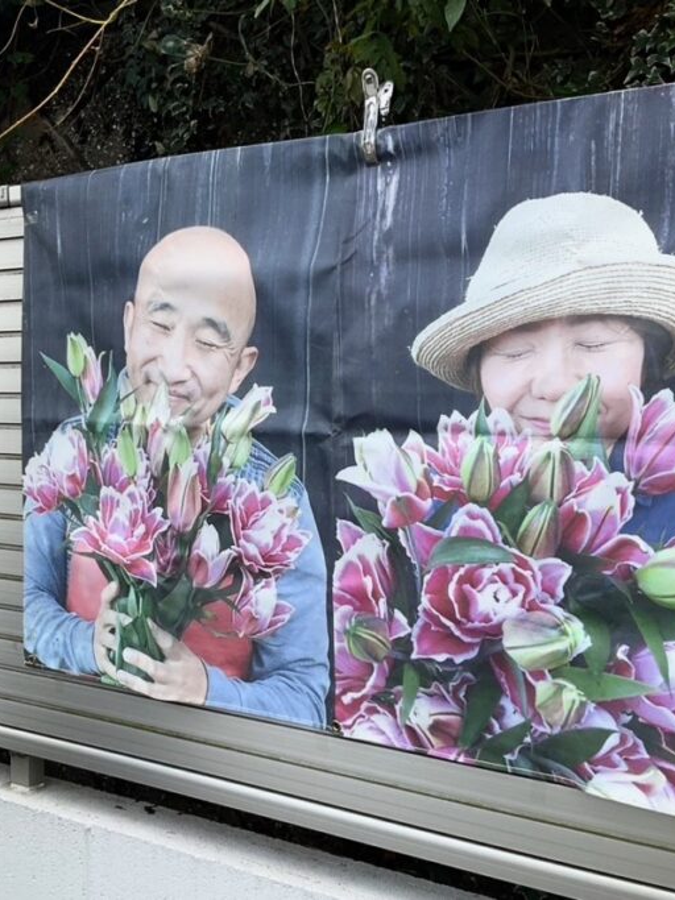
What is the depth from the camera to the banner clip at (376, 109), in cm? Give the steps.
Edges: (372, 68), (370, 163)
True span across the view ≈ 21.2 cm
Apparent span = √((372 − 370)² + (163 − 68)²) = 95 px
Focal length ≈ 1020 px
Distance = focal length × true span / apparent span = 1020 × 21.2 / 95 = 227.6 cm
